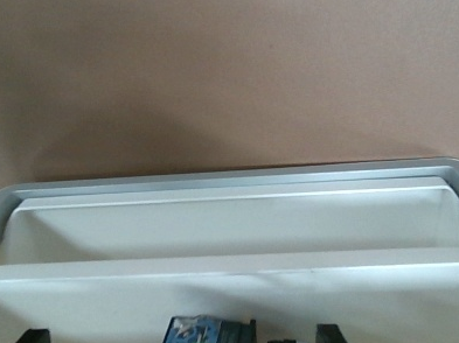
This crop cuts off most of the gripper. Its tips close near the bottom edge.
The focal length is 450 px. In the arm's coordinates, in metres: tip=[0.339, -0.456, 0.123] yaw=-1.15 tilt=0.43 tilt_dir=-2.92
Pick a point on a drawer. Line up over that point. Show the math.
Drawer: at (223, 278)
Going straight down, the gripper lands at: (186, 337)
Gap right in the image ~ 0.011 m
Gap up in the image ~ -0.004 m
Image right, in the arm's axes = (cos(yaw), sin(yaw)) = (cos(-1.15), sin(-1.15)) = (0.408, -0.913)
Image up, in the arm's axes = (-sin(yaw), cos(yaw)) = (0.913, 0.408)
Move = gap right * image right + gap up * image up = 0.011 * (0.408, -0.913) + (-0.004) * (0.913, 0.408) = (0.001, -0.012) m
Goal = tip + move = (0.339, -0.456) + (0.001, -0.012) = (0.340, -0.468) m
Distance to move = sqrt(0.001**2 + (-0.012)**2) = 0.012 m
Lined up to begin with (within 0.02 m)? 0.012 < 0.02, so yes
